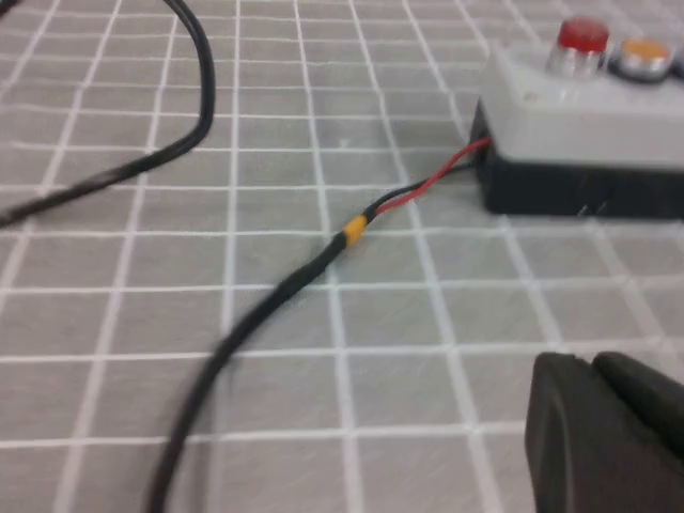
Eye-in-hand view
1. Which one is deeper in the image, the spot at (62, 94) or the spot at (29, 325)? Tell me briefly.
The spot at (62, 94), I'd say.
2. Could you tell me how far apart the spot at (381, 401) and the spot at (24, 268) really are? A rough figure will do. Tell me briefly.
About 175 millimetres apart.
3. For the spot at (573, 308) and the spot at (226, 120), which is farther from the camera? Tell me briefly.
Looks like the spot at (226, 120).
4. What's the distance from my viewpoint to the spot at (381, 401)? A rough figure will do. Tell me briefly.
260 millimetres from the camera.
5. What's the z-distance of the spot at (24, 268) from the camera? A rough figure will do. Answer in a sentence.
The camera is 301 millimetres from the spot at (24, 268).
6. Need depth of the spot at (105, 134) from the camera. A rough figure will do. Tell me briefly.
Maybe 390 millimetres.
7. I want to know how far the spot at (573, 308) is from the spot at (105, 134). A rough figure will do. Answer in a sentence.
I'd say 281 millimetres.
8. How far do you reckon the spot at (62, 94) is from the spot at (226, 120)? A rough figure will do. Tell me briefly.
Roughly 110 millimetres in a straight line.
